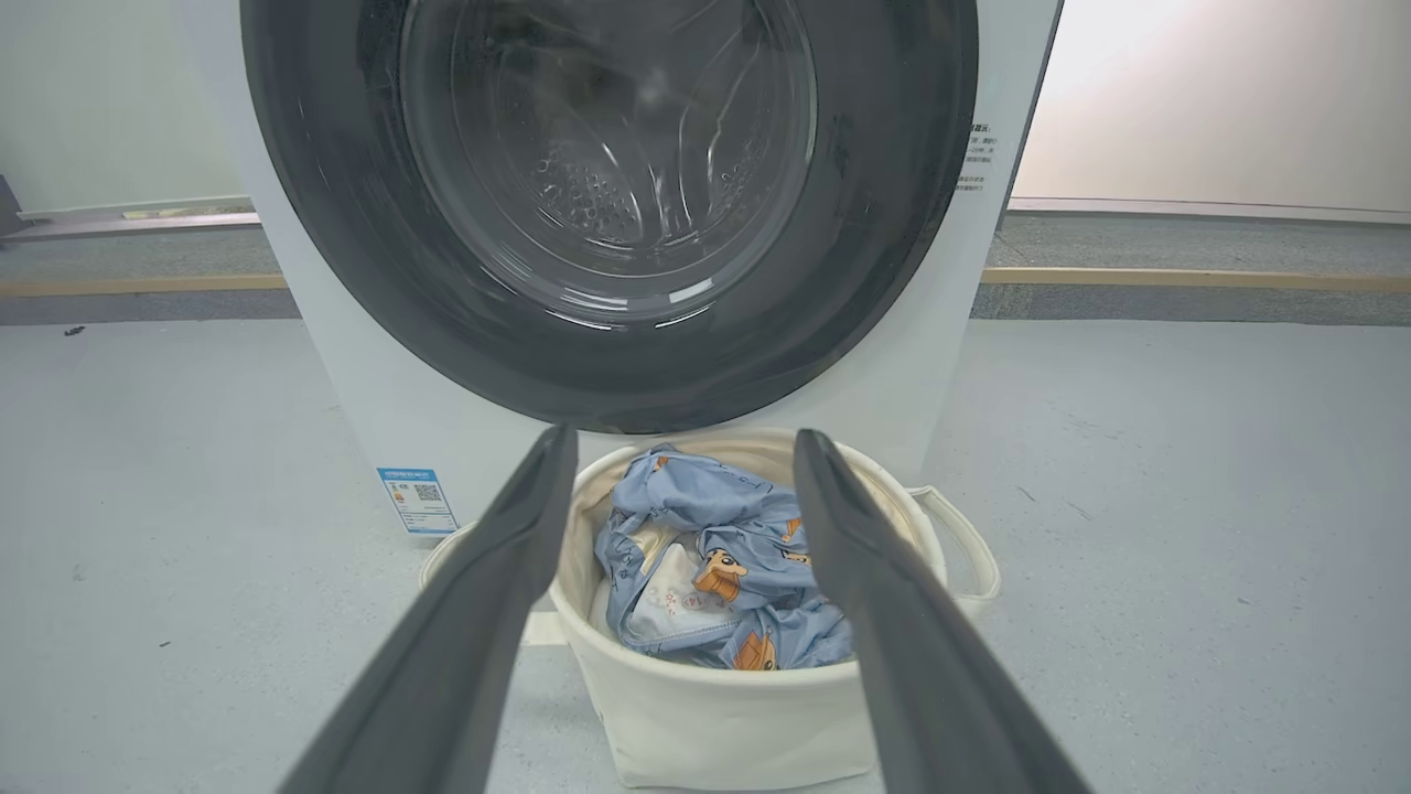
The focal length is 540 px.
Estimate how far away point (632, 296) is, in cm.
49.4
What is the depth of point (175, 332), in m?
1.21
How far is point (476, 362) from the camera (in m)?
0.47
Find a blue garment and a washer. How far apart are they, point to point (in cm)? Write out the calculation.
Blue garment: at (718, 604), depth ~ 41.5 cm
Washer: at (629, 207), depth ~ 45.9 cm
Difference across the image ~ 32.7 cm
Depth difference = 45.9 - 41.5 = 4.4 cm
Straight-line distance = sqrt(difference across the image**2 + depth difference**2) = sqrt(32.7**2 + 4.4**2) = 33.0 cm
